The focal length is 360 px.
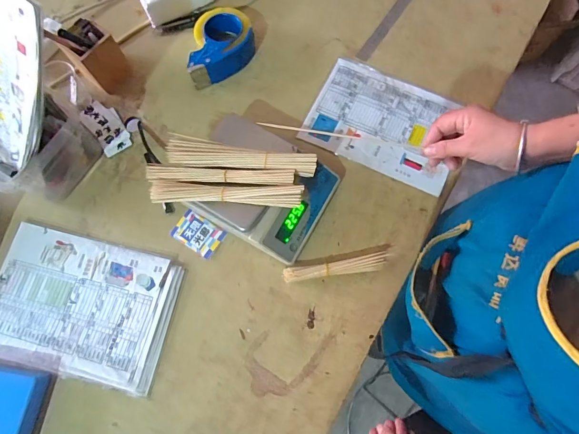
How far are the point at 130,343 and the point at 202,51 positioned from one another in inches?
22.39

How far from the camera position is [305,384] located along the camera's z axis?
588mm

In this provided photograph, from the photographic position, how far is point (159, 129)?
0.730 metres

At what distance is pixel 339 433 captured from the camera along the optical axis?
120.3 cm

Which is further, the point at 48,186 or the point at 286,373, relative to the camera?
the point at 48,186

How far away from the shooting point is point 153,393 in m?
0.581

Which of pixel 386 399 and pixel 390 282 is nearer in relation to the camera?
pixel 390 282

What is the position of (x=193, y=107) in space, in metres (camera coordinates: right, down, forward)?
(-0.200, -0.228, 0.741)

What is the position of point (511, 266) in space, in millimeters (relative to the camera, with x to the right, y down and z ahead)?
(233, 52, 374)

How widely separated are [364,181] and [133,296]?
18.55 inches

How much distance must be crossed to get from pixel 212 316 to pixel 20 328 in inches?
13.13

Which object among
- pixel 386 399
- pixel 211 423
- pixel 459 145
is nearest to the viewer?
pixel 459 145

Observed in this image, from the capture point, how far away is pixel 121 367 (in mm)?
591

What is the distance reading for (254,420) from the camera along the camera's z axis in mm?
573

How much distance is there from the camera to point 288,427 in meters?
0.573

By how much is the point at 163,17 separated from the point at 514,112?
1.606 meters

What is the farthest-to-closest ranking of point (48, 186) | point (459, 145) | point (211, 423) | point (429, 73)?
point (429, 73) > point (48, 186) > point (211, 423) > point (459, 145)

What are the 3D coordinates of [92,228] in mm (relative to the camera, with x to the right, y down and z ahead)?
(-373, 21, 675)

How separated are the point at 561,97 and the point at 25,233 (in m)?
2.041

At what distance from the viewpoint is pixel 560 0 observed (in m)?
1.427

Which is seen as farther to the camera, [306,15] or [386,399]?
[386,399]

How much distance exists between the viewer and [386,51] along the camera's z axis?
78.6 cm

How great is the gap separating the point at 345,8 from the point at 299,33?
0.414ft
